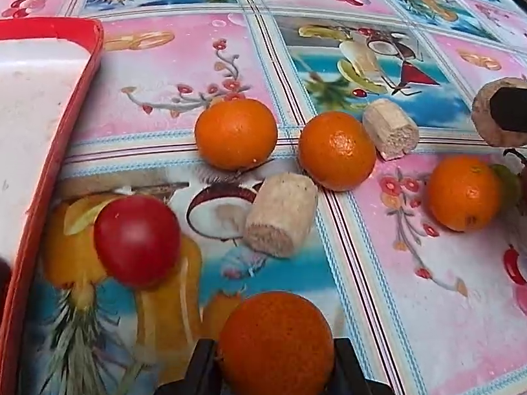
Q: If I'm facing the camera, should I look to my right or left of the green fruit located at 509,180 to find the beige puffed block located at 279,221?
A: right
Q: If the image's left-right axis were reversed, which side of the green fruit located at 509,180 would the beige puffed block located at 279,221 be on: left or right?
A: right
